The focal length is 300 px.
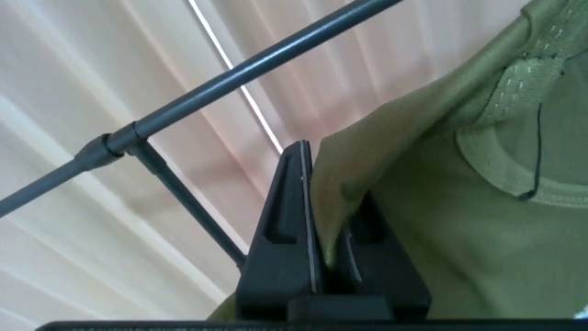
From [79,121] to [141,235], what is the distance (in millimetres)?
310

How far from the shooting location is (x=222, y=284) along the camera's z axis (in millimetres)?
880

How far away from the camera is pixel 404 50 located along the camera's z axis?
57.4cm

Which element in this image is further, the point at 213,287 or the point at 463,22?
the point at 213,287

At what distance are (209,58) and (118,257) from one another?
588mm

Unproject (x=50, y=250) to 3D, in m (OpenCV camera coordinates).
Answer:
(-0.597, 0.214, 0.728)

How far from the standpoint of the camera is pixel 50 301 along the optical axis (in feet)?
2.721

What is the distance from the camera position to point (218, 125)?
590 mm

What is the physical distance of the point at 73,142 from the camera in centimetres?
58.0

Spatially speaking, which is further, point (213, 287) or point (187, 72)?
point (213, 287)

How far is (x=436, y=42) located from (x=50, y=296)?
1.157 m

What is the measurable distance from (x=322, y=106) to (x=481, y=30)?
34.1cm

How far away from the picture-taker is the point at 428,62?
0.595 m

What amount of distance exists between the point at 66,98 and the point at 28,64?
0.230 feet

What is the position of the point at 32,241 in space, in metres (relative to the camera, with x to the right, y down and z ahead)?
(-0.619, 0.185, 0.705)

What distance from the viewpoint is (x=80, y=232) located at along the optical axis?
713 mm

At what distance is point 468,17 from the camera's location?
56.1 cm

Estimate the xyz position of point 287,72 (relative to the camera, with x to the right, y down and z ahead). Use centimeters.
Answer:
(-0.8, -17.5, 56.6)

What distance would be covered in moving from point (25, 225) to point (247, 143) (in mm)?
557

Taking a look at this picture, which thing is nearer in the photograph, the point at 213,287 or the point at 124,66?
the point at 124,66

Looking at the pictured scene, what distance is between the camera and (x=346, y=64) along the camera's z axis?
0.571m
